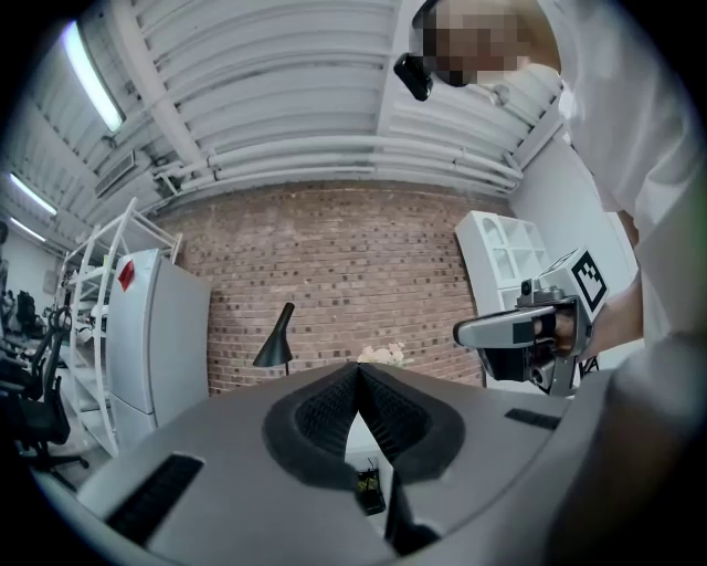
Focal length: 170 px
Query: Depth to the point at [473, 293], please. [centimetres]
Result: About 127.9 cm
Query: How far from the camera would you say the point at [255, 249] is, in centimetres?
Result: About 124.0 cm
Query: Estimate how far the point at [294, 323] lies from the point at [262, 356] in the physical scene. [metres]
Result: About 0.600 m
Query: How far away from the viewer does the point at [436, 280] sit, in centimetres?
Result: About 128.5 cm
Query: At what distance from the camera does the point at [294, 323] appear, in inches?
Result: About 43.4 in
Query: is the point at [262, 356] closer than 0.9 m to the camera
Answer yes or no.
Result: Yes
